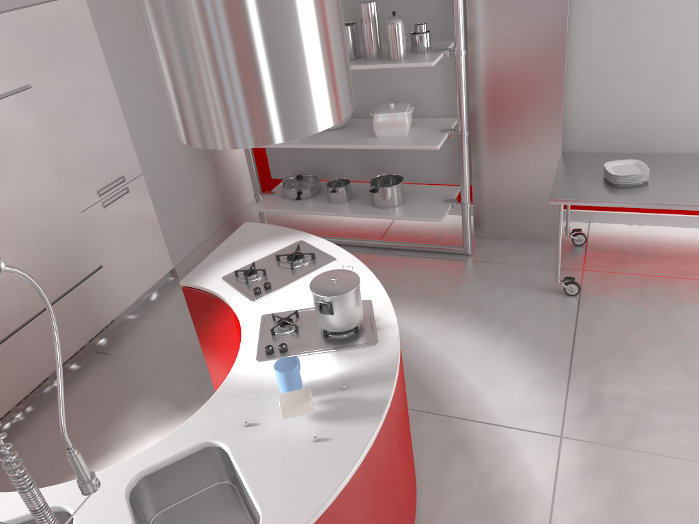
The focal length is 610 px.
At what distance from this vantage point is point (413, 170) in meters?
4.54

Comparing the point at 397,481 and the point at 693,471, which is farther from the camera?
the point at 693,471

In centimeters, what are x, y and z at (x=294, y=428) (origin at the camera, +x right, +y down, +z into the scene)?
(-17, 53, 190)

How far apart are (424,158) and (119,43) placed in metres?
2.22

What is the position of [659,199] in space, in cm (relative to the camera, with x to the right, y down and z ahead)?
(168, -34, 328)

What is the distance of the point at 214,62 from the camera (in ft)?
5.85

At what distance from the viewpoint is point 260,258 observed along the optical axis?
2.90 meters

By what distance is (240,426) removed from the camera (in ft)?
6.39

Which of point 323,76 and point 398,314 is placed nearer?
point 323,76

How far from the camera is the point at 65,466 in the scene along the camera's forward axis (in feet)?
10.2

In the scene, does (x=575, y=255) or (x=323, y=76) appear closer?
(x=323, y=76)

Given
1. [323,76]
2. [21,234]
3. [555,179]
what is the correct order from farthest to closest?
[555,179], [21,234], [323,76]

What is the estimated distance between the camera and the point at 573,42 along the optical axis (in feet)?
12.1

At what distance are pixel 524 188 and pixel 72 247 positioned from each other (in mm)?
2991

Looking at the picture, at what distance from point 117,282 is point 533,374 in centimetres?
272

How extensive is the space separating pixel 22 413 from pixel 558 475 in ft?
9.65

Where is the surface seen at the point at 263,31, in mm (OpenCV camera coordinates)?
(-247, -667, 1748)

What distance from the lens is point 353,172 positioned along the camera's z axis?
475 cm

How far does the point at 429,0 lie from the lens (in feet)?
12.7

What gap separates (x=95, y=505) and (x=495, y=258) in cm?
316

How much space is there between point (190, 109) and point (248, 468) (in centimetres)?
112

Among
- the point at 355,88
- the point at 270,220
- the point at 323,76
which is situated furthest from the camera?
the point at 270,220

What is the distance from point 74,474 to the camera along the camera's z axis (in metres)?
3.05
